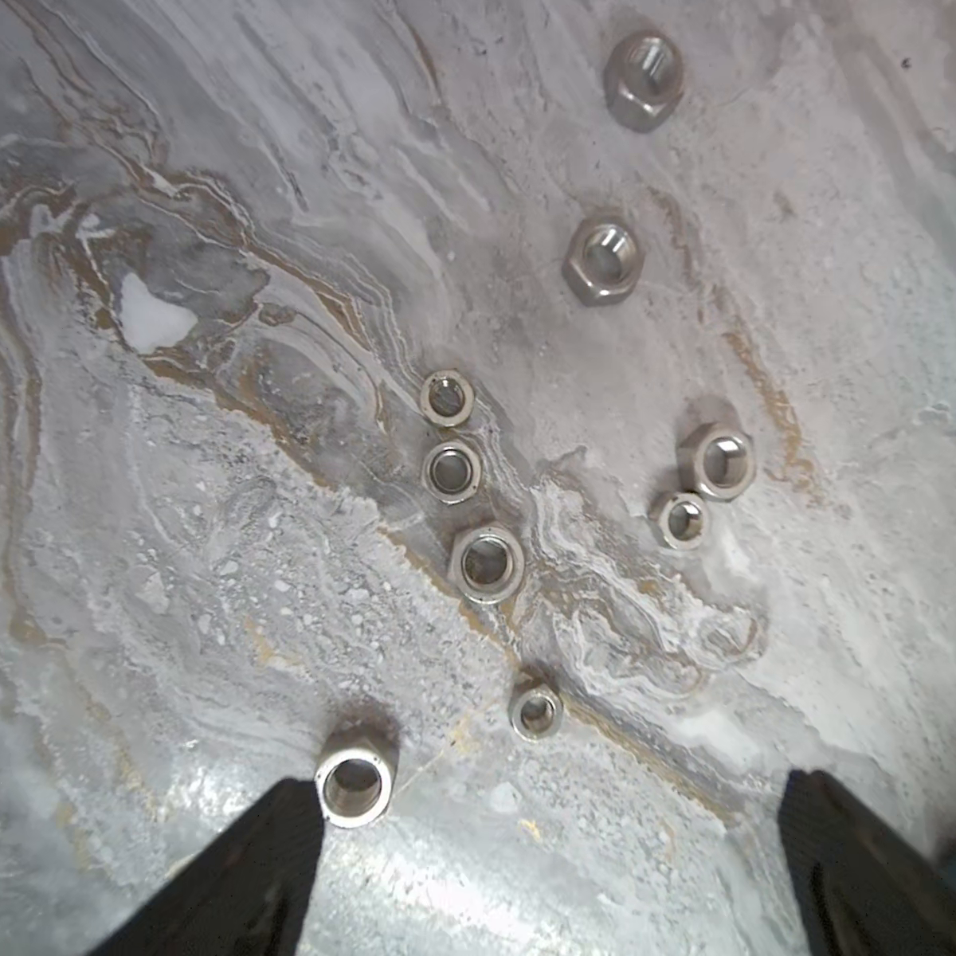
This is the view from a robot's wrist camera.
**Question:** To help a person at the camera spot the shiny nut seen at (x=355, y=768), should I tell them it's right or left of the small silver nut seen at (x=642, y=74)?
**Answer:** left

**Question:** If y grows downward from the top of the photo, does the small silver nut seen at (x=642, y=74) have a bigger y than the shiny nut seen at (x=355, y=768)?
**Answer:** no

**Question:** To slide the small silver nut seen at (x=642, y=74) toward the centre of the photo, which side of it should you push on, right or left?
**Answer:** right

